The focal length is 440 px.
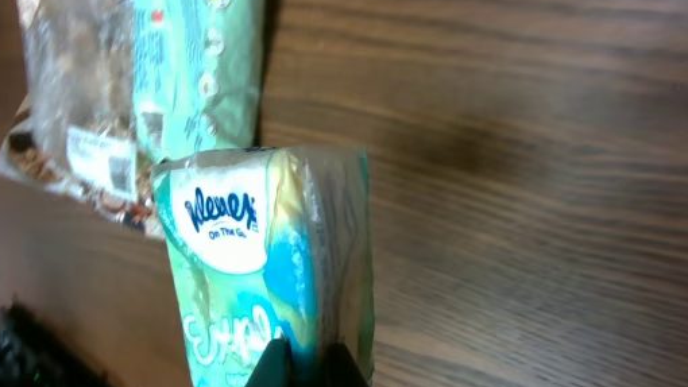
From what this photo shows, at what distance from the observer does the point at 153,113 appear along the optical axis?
0.22m

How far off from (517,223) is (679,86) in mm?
60

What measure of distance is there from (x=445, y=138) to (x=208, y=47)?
10.8cm

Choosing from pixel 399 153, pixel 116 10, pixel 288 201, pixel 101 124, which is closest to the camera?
pixel 288 201

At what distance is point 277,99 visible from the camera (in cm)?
20.9

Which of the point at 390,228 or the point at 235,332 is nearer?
the point at 235,332

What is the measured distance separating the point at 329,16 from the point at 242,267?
0.427 feet

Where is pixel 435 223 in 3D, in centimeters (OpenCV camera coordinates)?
(3.6, 1.2, 17.6)

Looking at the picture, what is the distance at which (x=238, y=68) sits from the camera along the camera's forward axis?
7.59 inches

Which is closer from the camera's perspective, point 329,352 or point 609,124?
point 329,352

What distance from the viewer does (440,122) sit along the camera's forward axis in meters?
0.17

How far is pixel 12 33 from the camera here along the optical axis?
14.12 inches

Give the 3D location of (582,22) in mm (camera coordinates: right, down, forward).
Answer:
(71, -51, 135)

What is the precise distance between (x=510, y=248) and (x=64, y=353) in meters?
0.50

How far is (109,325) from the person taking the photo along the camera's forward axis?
0.37m

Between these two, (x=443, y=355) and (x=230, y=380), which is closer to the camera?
(x=230, y=380)

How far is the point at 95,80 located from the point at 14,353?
14.80 inches

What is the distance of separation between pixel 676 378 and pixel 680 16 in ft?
0.35

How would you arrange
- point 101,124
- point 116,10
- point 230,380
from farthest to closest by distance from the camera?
point 101,124 → point 116,10 → point 230,380

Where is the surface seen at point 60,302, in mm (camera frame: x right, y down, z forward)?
(-292, 112, 429)

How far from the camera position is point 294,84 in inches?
7.92

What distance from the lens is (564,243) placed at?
151mm

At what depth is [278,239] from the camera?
0.08 m
